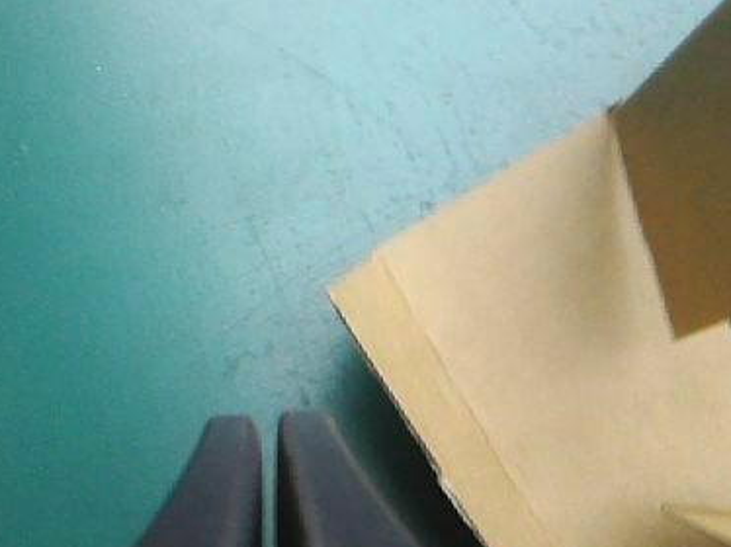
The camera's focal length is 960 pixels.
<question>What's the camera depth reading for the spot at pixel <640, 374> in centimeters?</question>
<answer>About 37.9 cm.</answer>
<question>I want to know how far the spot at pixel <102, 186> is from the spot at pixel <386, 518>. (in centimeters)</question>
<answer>About 35.7 cm.</answer>
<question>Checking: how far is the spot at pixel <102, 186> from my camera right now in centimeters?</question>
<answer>About 42.3 cm.</answer>
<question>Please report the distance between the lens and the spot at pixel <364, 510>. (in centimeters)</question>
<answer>About 9.3 cm.</answer>
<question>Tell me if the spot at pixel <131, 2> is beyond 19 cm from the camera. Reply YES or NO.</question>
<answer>YES.</answer>
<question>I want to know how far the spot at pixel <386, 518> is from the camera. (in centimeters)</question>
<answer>About 9.3 cm.</answer>
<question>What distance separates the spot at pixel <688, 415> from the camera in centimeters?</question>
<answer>About 38.1 cm.</answer>
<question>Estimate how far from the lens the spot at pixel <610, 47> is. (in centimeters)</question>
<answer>About 44.8 cm.</answer>
